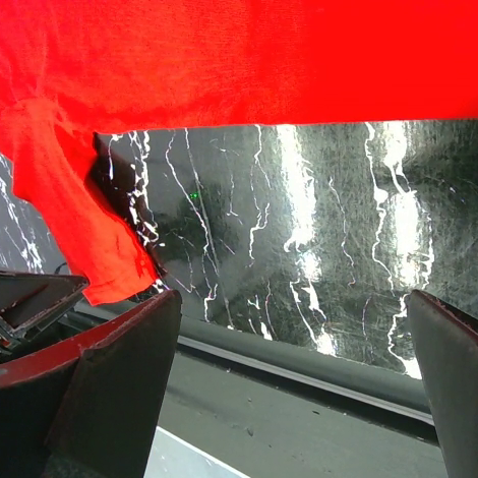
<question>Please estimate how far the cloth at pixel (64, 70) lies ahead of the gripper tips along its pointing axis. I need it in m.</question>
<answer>The cloth at pixel (64, 70) is 0.206 m ahead.</answer>
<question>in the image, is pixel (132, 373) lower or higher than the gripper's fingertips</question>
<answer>Pixel (132, 373) is lower in the image.</answer>
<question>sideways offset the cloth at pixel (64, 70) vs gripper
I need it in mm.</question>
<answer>Around 169 mm left.</answer>
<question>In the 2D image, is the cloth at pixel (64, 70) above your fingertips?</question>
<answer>Yes.</answer>
